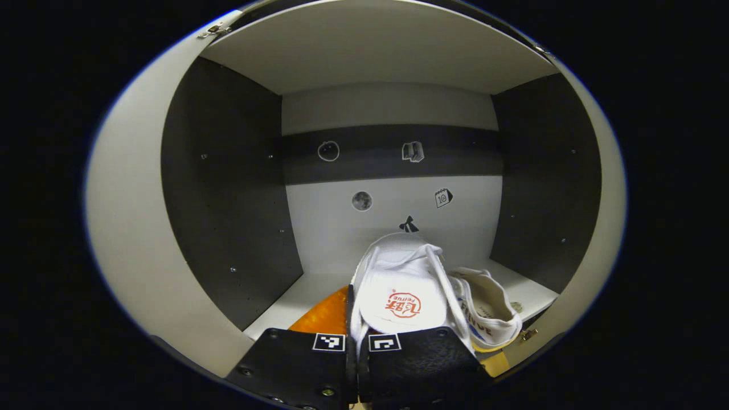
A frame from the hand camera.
the camera and point (425, 189) more than 140 millimetres apart? Answer in JSON.
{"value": true}
What depth would a depth sensor at the camera report for point (360, 210)? Report lengths in mm. Roughly is fine. Answer in JSON.
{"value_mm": 349}
Can you tell how far point (246, 162) is from the camera? Report lengths in mm. Roughly is fine. Answer in JSON.
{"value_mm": 228}
Does point (225, 112) lie farther from the camera than point (422, 150)? Answer in JSON.
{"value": false}
